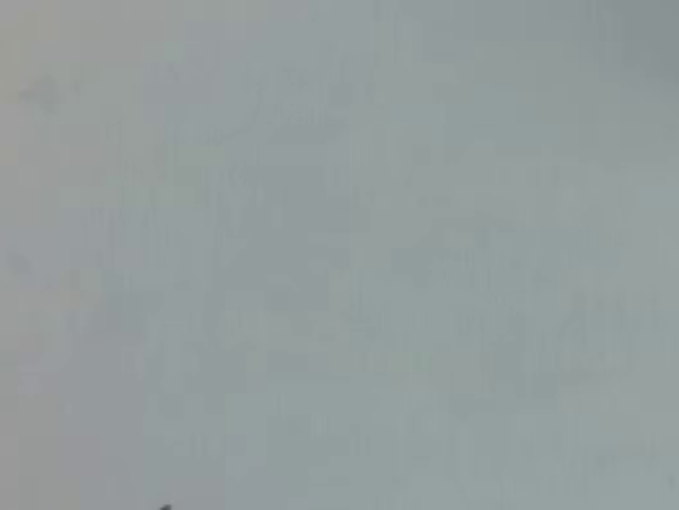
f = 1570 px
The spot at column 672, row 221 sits 0.337 meters from the camera.
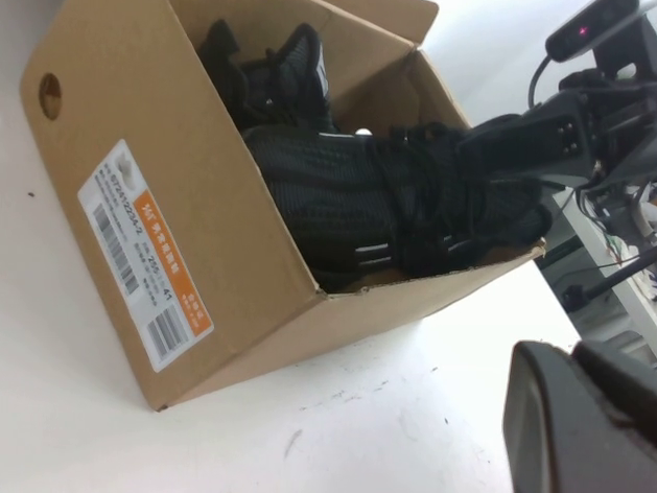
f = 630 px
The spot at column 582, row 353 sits 0.104 meters from the camera.
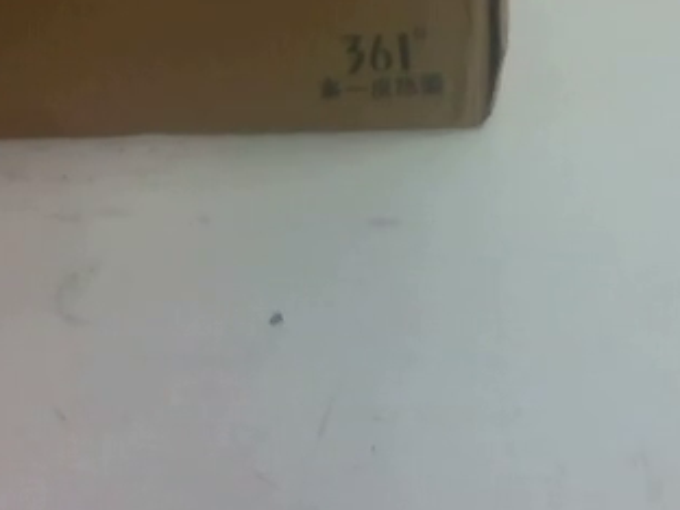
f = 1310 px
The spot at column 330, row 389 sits 0.329 meters from the camera.
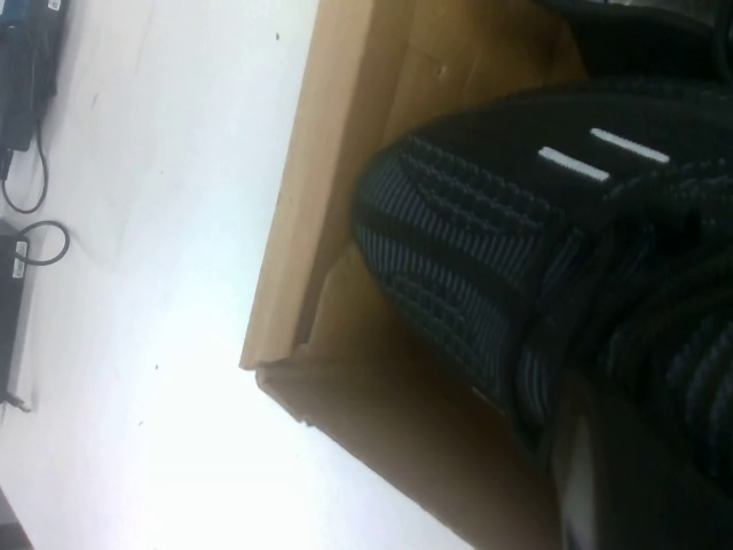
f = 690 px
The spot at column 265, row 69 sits 0.486 meters from the camera.
